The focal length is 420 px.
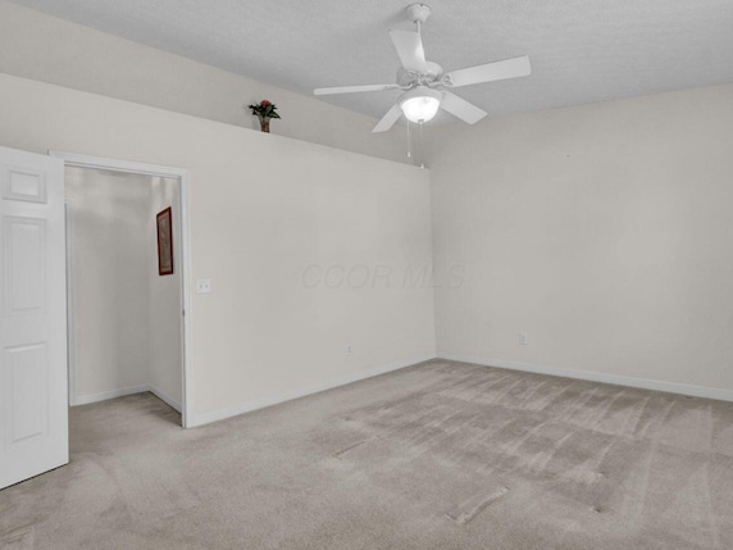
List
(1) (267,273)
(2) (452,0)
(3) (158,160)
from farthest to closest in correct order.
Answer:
(1) (267,273) > (3) (158,160) > (2) (452,0)

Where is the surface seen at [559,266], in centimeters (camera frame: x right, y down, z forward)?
(214, -10, 464)

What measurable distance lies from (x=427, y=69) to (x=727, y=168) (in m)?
3.07

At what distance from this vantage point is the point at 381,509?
2178 mm

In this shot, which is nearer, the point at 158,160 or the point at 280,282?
the point at 158,160

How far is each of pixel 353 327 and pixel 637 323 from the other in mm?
2913

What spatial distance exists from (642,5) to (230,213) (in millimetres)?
3365

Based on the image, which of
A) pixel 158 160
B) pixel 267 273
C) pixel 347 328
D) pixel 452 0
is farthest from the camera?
pixel 347 328

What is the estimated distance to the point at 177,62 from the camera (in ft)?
12.1

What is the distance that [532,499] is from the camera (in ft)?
7.26

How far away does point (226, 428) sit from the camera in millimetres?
3379

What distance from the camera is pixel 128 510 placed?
7.39 ft

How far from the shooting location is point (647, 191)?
4057 mm

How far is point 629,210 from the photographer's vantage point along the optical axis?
4.16 metres

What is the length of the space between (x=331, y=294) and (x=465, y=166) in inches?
94.8

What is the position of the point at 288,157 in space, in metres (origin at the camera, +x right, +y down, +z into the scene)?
(-0.74, -1.13, 4.11)

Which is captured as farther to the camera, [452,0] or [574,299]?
[574,299]

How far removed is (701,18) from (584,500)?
10.5 ft

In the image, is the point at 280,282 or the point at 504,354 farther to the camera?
the point at 504,354

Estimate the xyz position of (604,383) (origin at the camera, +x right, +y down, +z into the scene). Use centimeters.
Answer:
(246, 113, 431)

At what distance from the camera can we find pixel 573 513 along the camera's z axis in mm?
2073

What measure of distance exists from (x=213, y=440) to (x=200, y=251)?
1.47 metres

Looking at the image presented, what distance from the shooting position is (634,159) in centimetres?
412
